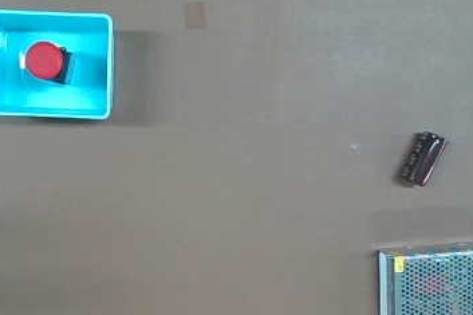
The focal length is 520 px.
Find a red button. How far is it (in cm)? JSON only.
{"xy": [44, 58], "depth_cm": 52.9}
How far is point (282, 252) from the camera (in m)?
0.644
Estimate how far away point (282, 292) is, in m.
0.651
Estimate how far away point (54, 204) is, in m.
0.633
